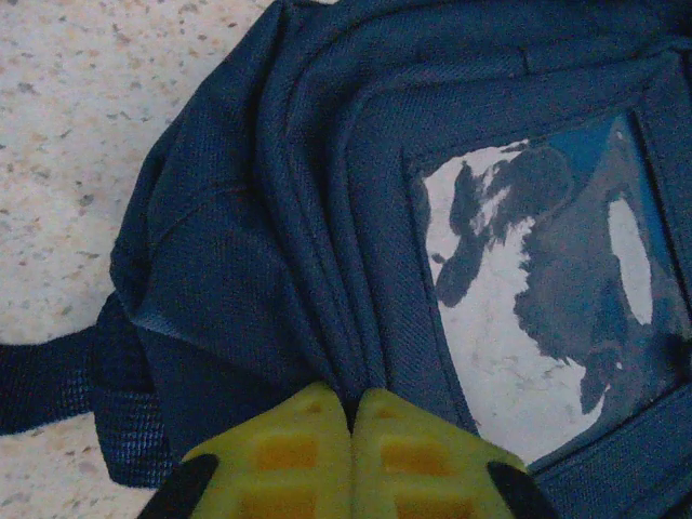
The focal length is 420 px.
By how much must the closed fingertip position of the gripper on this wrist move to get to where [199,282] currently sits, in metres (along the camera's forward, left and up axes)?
(0.006, 0.036, 0.029)

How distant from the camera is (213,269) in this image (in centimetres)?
9.8

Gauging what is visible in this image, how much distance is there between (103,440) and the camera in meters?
0.116

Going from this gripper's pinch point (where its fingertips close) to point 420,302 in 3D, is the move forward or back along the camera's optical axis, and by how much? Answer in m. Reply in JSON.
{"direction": "forward", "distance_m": 0.035}

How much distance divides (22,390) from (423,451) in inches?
4.26

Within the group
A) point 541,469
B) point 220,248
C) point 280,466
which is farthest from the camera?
point 541,469

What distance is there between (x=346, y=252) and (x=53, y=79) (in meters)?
0.103

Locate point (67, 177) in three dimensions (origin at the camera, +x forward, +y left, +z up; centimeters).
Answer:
(12.4, 8.3, 2.4)

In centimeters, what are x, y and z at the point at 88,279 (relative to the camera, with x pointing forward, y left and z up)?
(12.3, 7.6, -0.6)

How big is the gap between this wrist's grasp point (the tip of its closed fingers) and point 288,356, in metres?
0.019

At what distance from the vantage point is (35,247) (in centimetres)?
11.9

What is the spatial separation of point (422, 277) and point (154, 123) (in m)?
0.099

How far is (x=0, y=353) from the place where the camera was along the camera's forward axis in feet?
0.370

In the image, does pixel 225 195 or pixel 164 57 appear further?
pixel 164 57

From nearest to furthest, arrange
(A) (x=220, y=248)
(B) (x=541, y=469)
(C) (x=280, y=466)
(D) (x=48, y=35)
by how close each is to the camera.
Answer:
(C) (x=280, y=466) → (A) (x=220, y=248) → (D) (x=48, y=35) → (B) (x=541, y=469)

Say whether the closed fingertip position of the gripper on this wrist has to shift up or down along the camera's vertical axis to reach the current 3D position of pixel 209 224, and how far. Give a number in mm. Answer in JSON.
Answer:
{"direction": "up", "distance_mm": 42}

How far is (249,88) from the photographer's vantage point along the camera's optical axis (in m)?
0.111

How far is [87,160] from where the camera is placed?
12.6 cm

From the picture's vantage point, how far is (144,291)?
4.30 inches

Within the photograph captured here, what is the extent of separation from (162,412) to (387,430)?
7.0cm

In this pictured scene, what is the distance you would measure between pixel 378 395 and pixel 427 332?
0.048 meters

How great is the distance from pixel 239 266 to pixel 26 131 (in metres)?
0.081

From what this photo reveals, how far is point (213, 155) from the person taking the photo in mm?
103

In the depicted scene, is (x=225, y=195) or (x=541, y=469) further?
(x=541, y=469)

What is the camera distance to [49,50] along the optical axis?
125 mm

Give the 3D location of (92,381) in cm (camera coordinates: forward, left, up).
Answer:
(11.4, 6.9, -3.3)

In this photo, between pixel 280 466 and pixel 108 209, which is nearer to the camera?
pixel 280 466
